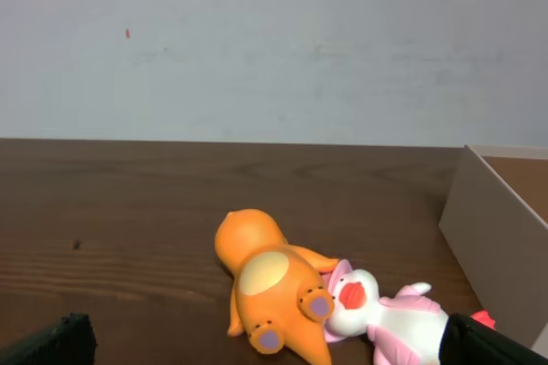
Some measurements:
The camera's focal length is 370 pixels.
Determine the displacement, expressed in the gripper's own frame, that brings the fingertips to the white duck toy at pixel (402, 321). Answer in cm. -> Move the gripper 9.9 centimetres to the right, 11.5 centimetres down and 12.4 centimetres forward.
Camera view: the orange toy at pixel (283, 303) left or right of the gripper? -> Pretty sure it's right.
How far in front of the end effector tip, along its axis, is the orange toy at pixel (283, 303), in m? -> Roughly 0.120 metres ahead of the tips.
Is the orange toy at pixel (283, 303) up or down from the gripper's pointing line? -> To aim directly at the orange toy at pixel (283, 303), the end effector must shift, in its own frame, down.
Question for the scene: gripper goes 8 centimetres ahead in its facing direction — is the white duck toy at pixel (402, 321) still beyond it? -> Yes.
